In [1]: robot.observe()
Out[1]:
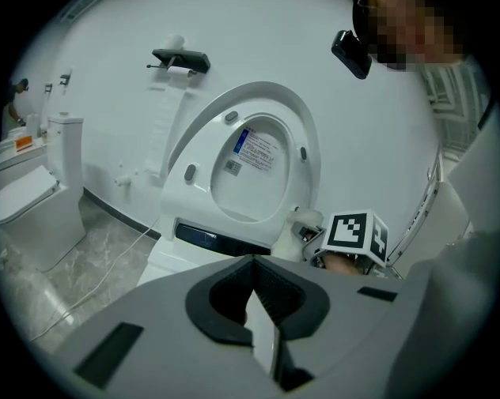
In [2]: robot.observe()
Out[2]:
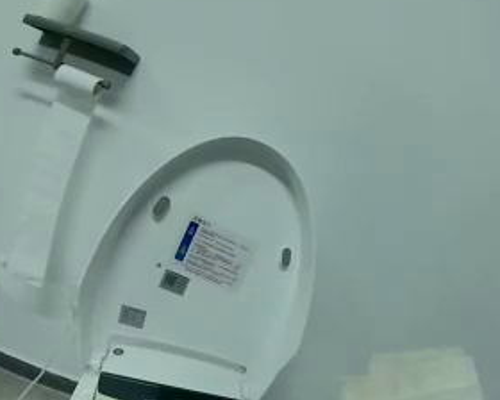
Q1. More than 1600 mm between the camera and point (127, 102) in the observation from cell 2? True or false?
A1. False.

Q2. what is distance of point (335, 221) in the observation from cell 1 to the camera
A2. Roughly 155 mm.

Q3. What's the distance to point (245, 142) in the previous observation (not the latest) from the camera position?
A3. Roughly 340 mm.

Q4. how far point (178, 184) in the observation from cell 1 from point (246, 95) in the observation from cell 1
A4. Roughly 323 mm.

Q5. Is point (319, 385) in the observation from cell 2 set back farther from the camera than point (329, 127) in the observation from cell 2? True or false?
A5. True.

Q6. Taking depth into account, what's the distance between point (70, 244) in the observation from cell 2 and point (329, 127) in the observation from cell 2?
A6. Roughly 734 mm.

